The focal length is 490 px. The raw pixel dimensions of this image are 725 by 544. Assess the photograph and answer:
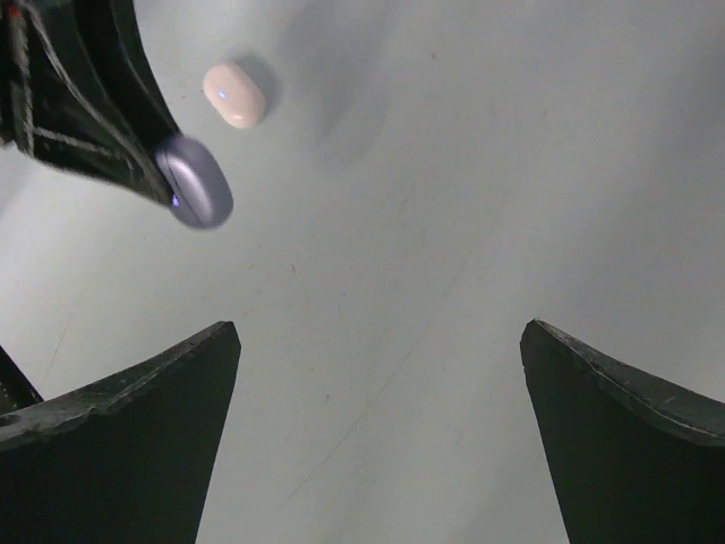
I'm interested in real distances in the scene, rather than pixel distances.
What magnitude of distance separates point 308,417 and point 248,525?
0.098 metres

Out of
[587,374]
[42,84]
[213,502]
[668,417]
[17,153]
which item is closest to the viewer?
[668,417]

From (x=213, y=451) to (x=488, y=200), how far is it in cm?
30.5

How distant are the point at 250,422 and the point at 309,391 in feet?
0.184

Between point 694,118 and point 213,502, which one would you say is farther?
point 213,502

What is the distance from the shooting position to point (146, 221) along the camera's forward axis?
17.77 inches

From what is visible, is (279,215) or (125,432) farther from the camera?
(279,215)

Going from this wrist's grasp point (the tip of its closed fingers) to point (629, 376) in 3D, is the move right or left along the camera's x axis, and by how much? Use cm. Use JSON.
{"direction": "right", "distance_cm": 4.9}

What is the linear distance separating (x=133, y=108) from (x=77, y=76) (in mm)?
47

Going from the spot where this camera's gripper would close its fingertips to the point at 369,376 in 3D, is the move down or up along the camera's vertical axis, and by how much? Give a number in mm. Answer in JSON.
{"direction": "down", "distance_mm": 64}

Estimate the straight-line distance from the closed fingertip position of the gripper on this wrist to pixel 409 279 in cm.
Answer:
23.8

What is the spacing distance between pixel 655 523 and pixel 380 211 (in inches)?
13.25

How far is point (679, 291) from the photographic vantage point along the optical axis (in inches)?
13.23

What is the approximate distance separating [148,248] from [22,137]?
17.1cm

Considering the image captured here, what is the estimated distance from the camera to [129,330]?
43.9 cm

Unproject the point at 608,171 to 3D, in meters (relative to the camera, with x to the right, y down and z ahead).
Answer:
(0.186, -0.076, 0.360)

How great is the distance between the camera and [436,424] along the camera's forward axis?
0.363 meters

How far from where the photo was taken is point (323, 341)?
39.4cm

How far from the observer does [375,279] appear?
391 millimetres

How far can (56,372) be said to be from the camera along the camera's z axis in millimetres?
451

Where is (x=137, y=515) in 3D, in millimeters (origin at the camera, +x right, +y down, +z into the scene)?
(-41, 44, 89)

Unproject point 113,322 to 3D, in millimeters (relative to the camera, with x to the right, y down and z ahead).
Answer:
(-223, 45, 444)

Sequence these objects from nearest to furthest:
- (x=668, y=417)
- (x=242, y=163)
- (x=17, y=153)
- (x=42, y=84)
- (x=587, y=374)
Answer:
(x=668, y=417), (x=587, y=374), (x=42, y=84), (x=242, y=163), (x=17, y=153)

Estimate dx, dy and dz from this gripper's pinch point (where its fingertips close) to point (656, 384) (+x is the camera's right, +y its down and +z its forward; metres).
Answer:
(0.052, 0.004, -0.058)

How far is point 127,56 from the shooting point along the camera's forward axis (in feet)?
0.937

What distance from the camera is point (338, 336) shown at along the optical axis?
0.391m

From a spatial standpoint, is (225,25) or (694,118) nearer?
(694,118)
